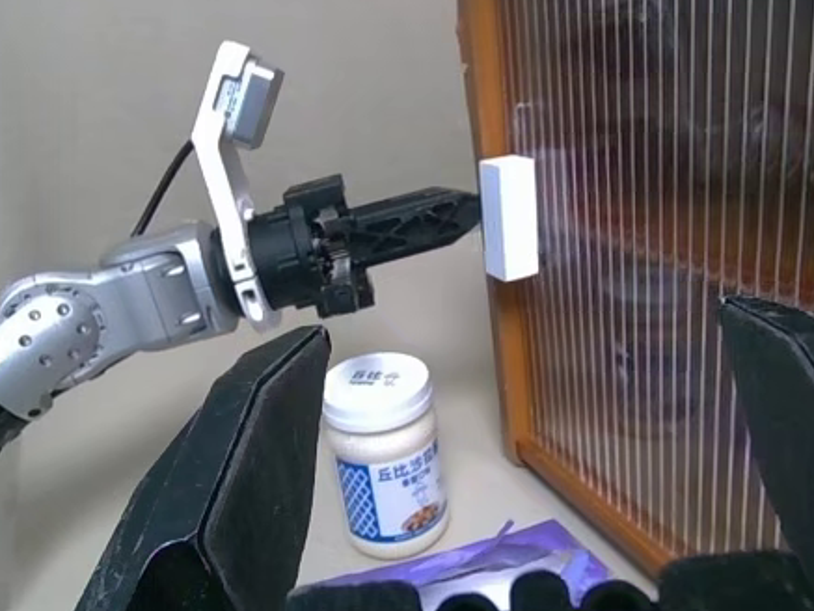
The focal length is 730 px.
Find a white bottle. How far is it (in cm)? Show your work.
Position in the image: (377, 407)
Edges: (335, 462), (437, 449)
Size in the image = √((437 − 335)² + (462 − 449)²) = 103 px
Physical size ≈ 4.8 cm
Distance = focal length × physical size ÷ size in the image = 730 × 4.8 ÷ 103 = 34.0 cm
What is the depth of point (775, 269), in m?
0.226
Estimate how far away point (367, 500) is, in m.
0.345
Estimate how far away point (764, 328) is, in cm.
9.4
